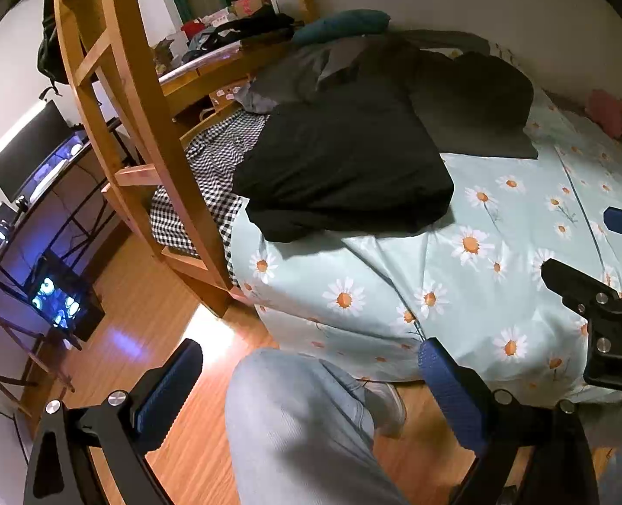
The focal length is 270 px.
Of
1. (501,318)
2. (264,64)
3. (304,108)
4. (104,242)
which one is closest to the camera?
(501,318)

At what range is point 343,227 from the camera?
327 millimetres

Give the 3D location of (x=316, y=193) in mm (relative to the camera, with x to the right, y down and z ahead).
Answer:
(6, -64, 287)

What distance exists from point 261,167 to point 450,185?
0.216 metres

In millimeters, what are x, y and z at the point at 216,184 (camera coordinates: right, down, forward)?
(-190, -141, 510)

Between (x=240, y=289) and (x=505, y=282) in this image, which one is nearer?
(x=505, y=282)

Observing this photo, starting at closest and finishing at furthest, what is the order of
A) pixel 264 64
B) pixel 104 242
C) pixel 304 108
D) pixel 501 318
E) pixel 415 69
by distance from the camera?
pixel 501 318
pixel 304 108
pixel 415 69
pixel 264 64
pixel 104 242

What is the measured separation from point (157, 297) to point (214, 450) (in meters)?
0.712

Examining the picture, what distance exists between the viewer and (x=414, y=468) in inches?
18.58

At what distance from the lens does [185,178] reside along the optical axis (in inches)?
13.65

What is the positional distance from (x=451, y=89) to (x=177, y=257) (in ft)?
2.393

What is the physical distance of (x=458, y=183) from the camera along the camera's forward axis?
1.216 feet

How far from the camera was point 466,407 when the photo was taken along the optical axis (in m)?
0.065

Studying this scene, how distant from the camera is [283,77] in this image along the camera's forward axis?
27.38 inches

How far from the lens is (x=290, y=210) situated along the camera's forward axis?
31.3cm

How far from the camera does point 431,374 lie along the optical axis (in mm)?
93

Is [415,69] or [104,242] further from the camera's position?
[104,242]

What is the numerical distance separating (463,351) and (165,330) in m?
1.015

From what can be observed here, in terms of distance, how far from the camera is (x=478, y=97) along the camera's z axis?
1.452ft

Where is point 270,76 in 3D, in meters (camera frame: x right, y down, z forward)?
(-0.127, -0.569, 0.720)

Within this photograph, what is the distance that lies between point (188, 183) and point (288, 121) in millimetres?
167

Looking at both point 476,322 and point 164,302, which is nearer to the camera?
point 476,322

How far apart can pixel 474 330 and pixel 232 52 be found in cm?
118.5
